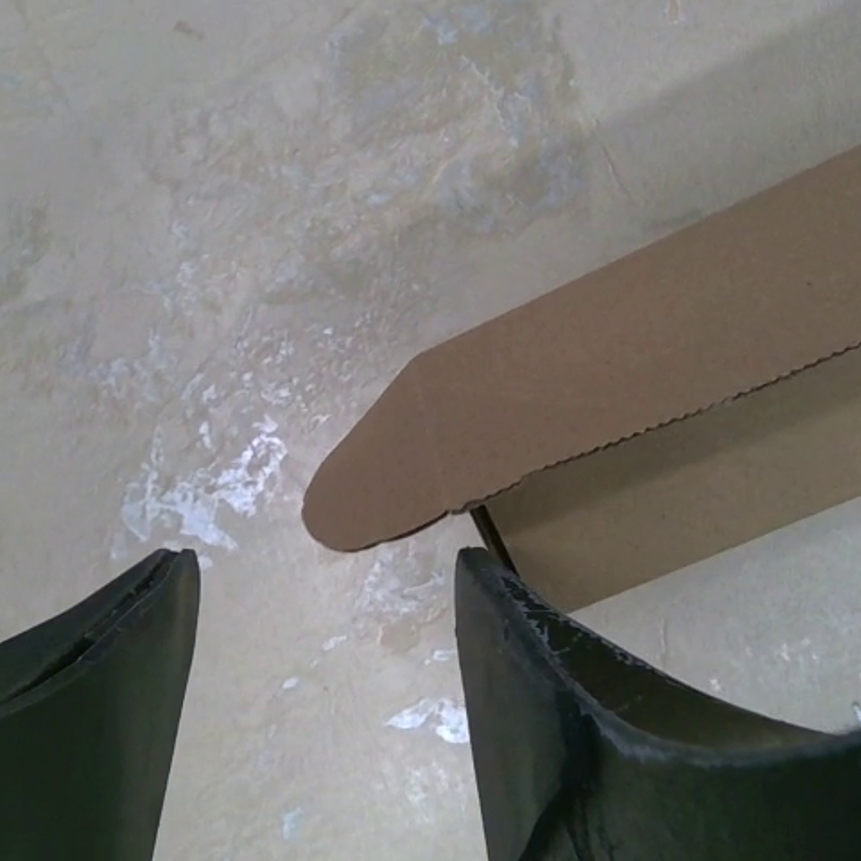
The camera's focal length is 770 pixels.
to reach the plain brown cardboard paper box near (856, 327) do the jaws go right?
Yes.
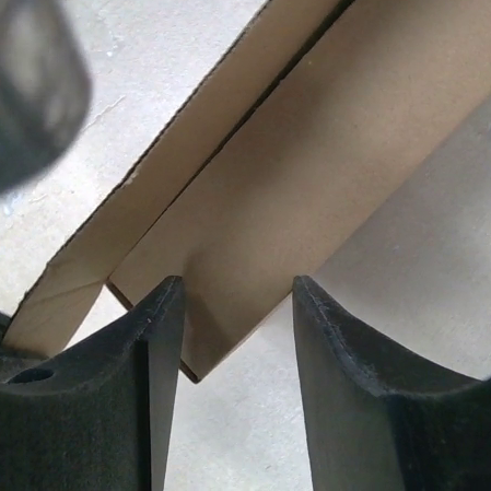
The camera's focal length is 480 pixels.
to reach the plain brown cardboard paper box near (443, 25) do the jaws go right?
Yes.
